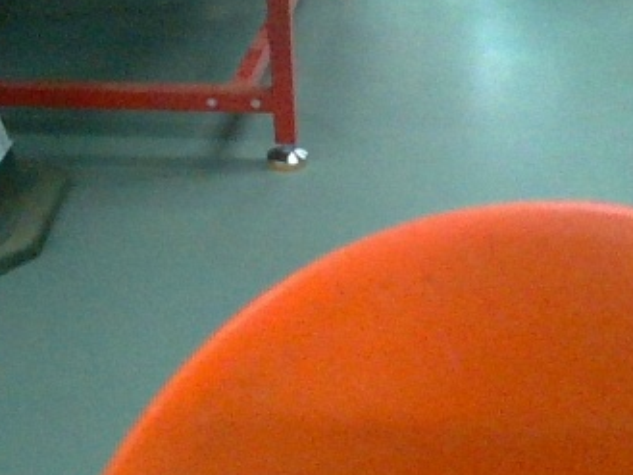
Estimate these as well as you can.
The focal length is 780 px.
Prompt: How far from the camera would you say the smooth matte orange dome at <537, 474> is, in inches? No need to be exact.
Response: 3 inches

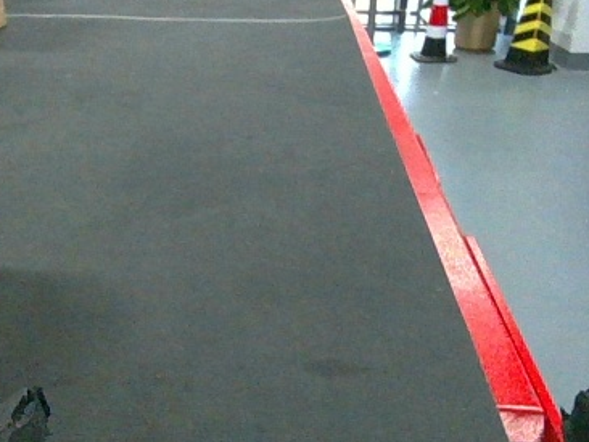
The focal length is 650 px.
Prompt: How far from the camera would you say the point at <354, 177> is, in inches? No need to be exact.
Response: 28 inches

